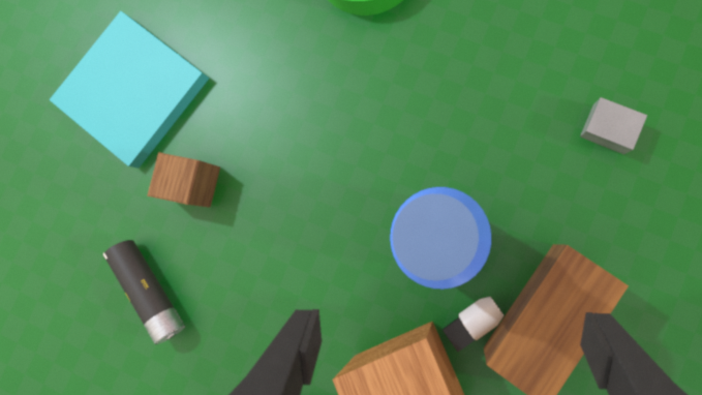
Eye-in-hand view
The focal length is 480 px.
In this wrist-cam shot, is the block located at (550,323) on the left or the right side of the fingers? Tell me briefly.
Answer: Looks like right.
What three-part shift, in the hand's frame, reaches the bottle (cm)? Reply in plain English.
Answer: 0.2 centimetres to the left, 1.2 centimetres up and 3.0 centimetres forward, gripper frame.
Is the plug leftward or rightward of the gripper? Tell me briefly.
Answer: From what I can see, right.
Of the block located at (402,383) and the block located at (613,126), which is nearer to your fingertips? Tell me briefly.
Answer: The block located at (402,383) is nearer.
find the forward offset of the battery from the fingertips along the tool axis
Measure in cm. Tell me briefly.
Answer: 12.2 centimetres ahead.
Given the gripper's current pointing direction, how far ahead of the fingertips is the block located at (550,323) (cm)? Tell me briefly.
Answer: Looks like 8.0 centimetres.
